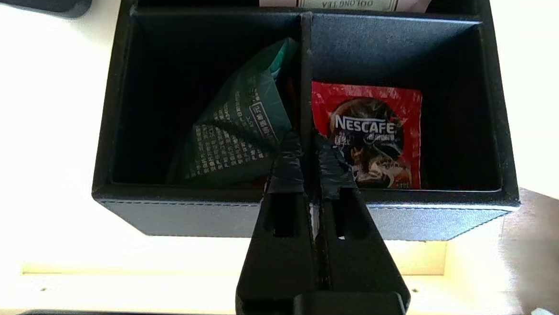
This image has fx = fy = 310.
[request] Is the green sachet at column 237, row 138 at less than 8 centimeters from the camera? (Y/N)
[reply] N.
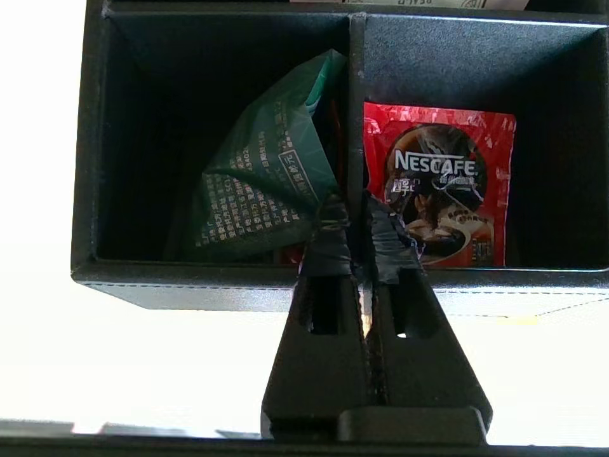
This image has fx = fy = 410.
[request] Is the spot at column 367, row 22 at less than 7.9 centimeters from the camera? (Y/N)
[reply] N.
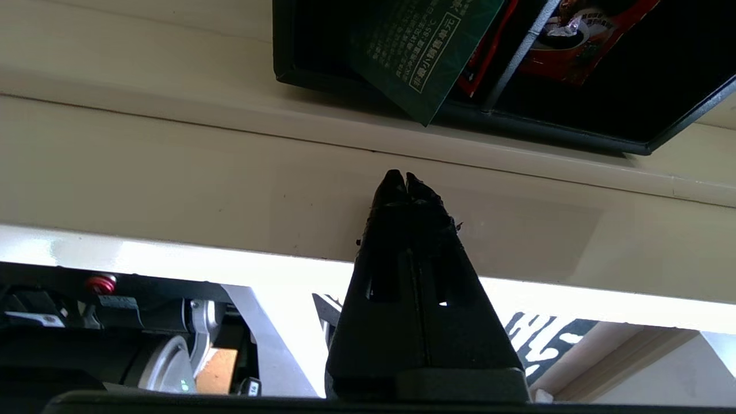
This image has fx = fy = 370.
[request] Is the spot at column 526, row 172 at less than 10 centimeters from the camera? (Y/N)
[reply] N.
